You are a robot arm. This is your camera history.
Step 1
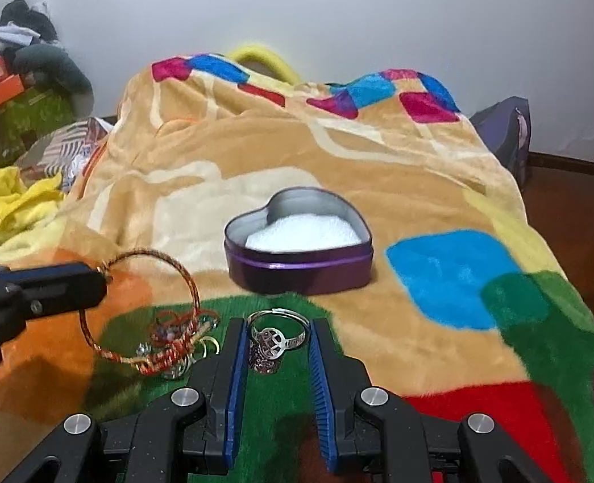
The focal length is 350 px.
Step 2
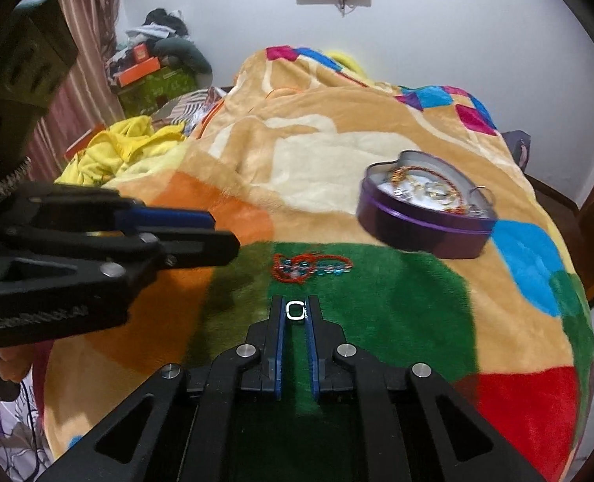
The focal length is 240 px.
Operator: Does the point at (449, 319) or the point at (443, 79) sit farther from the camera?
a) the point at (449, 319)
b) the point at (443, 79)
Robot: b
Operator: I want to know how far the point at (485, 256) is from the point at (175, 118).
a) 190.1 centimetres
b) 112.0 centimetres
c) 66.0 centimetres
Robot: b
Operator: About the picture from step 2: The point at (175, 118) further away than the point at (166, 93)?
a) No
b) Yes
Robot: a
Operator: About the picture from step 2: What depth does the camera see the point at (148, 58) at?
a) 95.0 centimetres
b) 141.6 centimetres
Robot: a
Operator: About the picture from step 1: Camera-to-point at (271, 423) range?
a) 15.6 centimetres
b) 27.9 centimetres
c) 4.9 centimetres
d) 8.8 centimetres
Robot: a
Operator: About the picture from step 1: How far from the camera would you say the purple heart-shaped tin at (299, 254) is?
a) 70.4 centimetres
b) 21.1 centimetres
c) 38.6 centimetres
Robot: b
